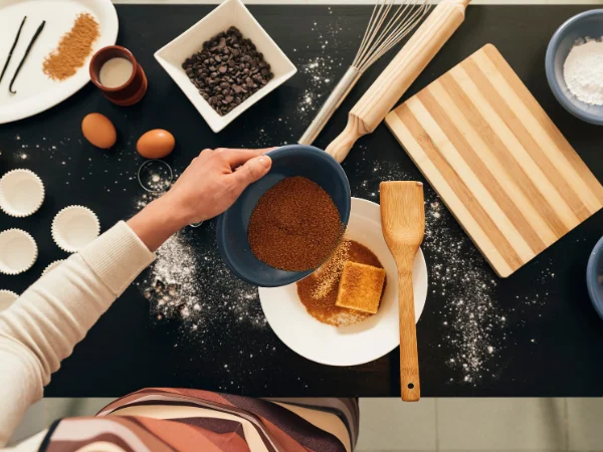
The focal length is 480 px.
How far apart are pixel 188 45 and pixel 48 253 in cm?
53

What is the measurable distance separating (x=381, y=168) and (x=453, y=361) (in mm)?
436

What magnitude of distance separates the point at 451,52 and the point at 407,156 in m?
0.26

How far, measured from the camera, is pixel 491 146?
1026mm

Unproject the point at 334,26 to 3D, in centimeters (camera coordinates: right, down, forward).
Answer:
(7, -44, 106)

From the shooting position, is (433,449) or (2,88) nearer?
(2,88)

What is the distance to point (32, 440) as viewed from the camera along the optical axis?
22.5 inches

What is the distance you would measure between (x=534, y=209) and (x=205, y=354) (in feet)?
2.50

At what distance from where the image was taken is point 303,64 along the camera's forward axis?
106 cm

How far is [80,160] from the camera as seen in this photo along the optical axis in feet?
3.46

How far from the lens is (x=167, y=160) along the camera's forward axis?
1045 mm

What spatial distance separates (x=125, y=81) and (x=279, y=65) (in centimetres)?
33

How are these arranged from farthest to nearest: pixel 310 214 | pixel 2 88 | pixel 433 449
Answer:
pixel 433 449
pixel 2 88
pixel 310 214

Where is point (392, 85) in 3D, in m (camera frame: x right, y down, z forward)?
(0.19, -0.30, 1.00)

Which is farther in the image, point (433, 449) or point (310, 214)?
point (433, 449)

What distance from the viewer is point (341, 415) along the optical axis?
3.37 ft

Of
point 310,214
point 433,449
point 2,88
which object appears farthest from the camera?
point 433,449

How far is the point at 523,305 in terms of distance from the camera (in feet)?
3.30

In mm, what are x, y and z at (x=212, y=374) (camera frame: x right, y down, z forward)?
(-185, 308, 994)

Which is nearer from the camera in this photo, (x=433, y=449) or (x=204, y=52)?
(x=204, y=52)

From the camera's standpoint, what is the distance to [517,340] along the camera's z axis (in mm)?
998

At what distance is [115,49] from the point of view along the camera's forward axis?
3.27 ft

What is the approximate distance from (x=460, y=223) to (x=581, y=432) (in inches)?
43.6
